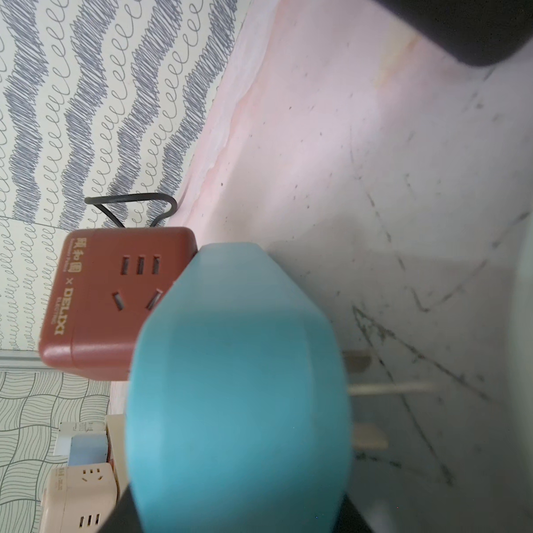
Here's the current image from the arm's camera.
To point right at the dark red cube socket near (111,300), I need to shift 0.045 m to the left and 0.025 m up.
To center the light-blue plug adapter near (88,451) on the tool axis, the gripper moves 0.172 m to the left and 0.268 m down.
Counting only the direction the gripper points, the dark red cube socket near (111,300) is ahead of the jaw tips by 0.031 m.
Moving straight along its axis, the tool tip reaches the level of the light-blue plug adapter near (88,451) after 0.165 m.
